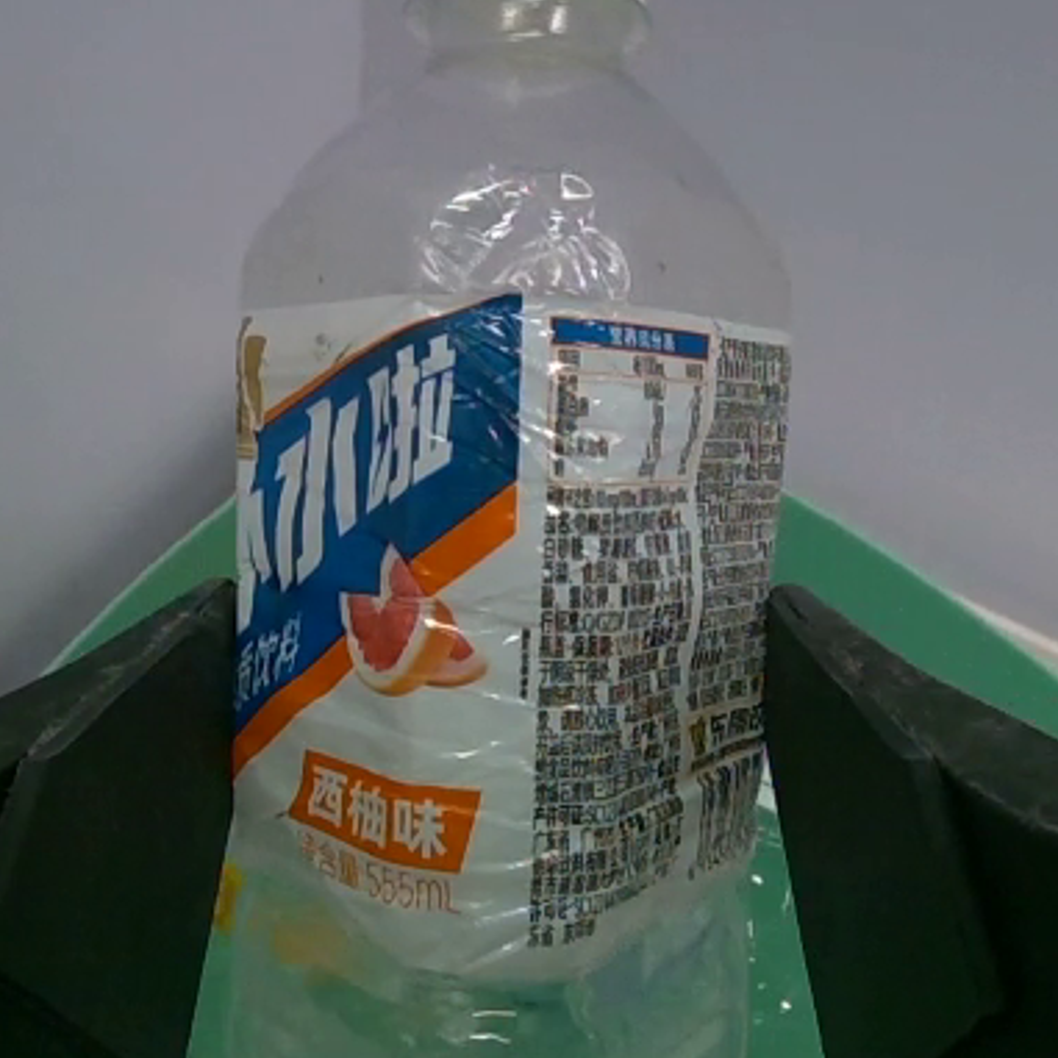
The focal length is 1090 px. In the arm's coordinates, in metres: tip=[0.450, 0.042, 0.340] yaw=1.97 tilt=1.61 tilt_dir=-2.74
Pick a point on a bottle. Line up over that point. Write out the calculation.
Bottle: at (490, 504)
Where the gripper would land: (512, 608)
Offset right in the picture ≈ -0.007 m
Offset up in the picture ≈ -0.010 m, ignoring height (the point only appears above the landing spot because of the viewpoint)
Picture right, in the arm's axes = (cos(yaw), sin(yaw)) = (cos(1.97), sin(1.97)) = (-0.389, 0.921)
Picture up, in the arm's axes = (-sin(yaw), cos(yaw)) = (-0.921, -0.389)
Move = offset right × picture right + offset up × picture up = -0.007 × (-0.389, 0.921) + (-0.010) × (-0.921, -0.389) = (0.012, -0.003) m
Goal = tip + move = (0.450, 0.042) + (0.012, -0.003) = (0.462, 0.039) m
Length of the move = √(0.012² + (-0.003)²) = 0.012 m
Lined up already (within 0.02 m)? 0.012 < 0.02, so yes
